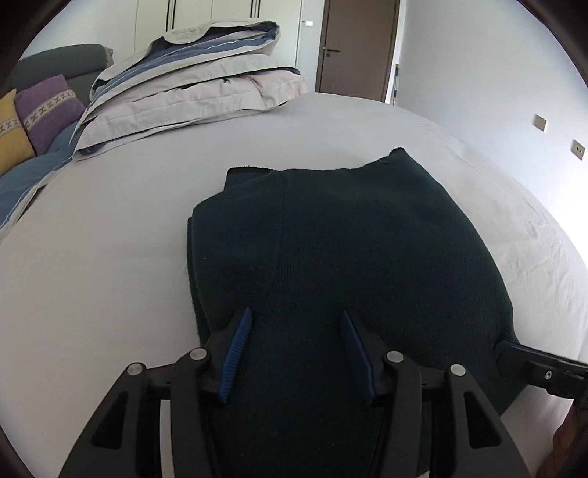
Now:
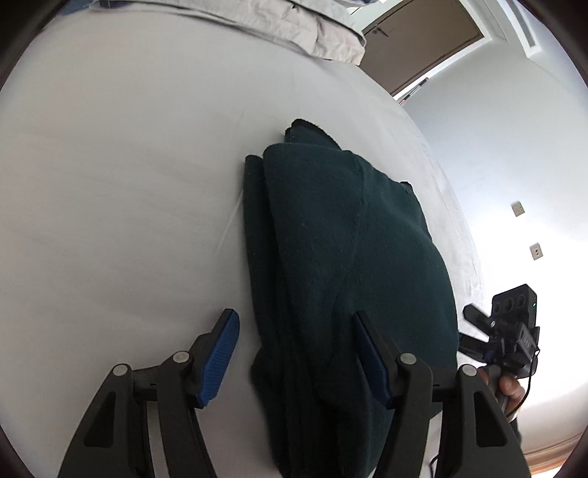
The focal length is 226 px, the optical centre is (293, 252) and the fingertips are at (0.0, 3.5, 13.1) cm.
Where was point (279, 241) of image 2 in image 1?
[197, 276]
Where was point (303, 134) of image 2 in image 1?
[230, 181]
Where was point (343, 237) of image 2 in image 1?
[255, 256]
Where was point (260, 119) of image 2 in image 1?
[209, 188]
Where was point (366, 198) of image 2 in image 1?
[290, 203]
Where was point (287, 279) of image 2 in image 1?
[199, 306]
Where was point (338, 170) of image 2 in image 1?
[253, 195]
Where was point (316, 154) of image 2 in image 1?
[231, 194]
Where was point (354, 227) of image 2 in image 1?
[273, 239]
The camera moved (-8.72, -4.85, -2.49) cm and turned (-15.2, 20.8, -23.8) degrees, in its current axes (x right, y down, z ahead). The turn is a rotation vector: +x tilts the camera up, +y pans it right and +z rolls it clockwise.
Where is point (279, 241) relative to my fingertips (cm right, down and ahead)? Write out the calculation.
Same point in image 1: (197, 276)
Lens distortion: small
Corrected for the turn = (197, 276) rotated by (15.2, -20.8, 23.8) degrees = (84, 140)
Shift in x = 84 - 279 = -195 px
Pixels from centre = 84 - 293 = -209 px
Depth = (focal length * move right - pixels from centre * move ahead) / shift = (226 * (-8.72) - (-209) * (-2.49)) / (-195) = (-1970.72 - 520.41) / (-195) = -2491.13 / (-195) = 12.8 cm
Right of the camera = (x - centre x) * depth / focal length = (279 - 293) * 12.8 / 226 = -0.8 cm
Down from the camera = (y - centre y) * depth / focal length = (241 - 252) * 12.8 / 226 = -0.6 cm
Offset = (right, down, depth) - fingertips = (-0.8, -0.6, 12.8) - (0.0, 3.5, 13.1) = (-0.8, -4.1, -0.3) cm
Between the fingers? no
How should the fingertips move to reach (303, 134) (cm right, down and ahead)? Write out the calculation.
Same point in image 1: (230, 181)
Lens distortion: large, but it mostly cancels out here
Corrected for the turn = (230, 181) rotated by (15.2, -20.8, 23.8) degrees = (174, 39)
Shift in x = 174 - 303 = -129 px
Pixels from centre = 174 - 293 = -119 px
Depth = (focal length * move right - pixels from centre * move ahead) / shift = (226 * (-8.72) - (-119) * (-2.49)) / (-129) = (-1970.72 - 296.31) / (-129) = -2267.03 / (-129) = 17.6 cm
Right of the camera ~ 0.8 cm
Down from the camera ~ -10.1 cm
Offset = (right, down, depth) - fingertips = (0.8, -10.1, 17.6) - (0.0, 3.5, 13.1) = (0.8, -13.6, 4.5) cm
Between the fingers? no
